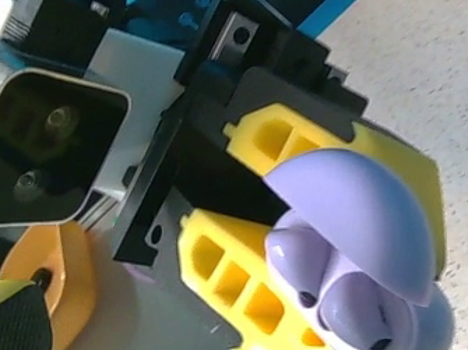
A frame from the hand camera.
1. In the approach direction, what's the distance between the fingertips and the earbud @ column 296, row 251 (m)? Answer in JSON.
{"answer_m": 0.025}
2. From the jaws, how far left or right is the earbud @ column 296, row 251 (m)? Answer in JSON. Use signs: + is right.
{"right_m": -0.003}
